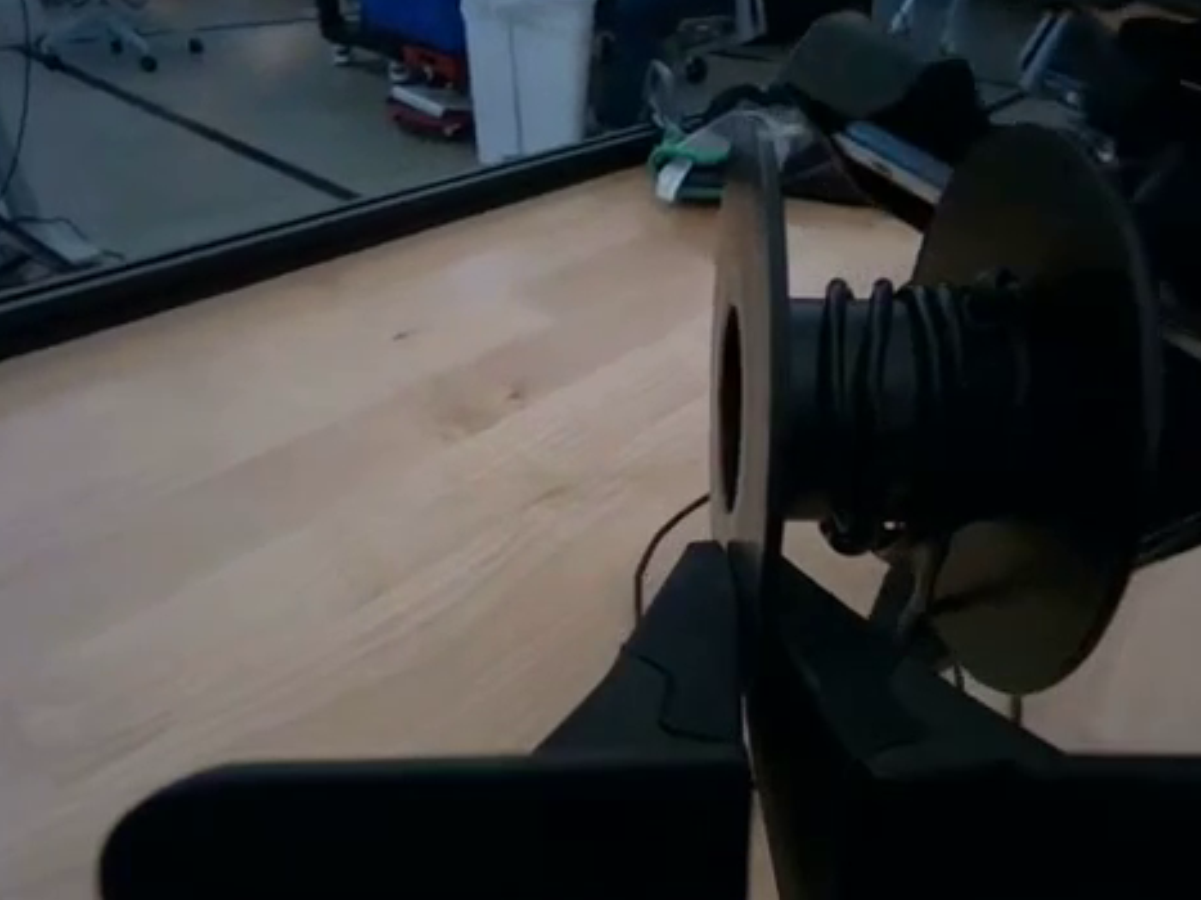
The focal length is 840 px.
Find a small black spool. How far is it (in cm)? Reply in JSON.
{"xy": [937, 405], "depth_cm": 11.0}
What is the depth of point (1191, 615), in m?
0.262
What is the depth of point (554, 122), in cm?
269.8
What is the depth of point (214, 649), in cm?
22.7
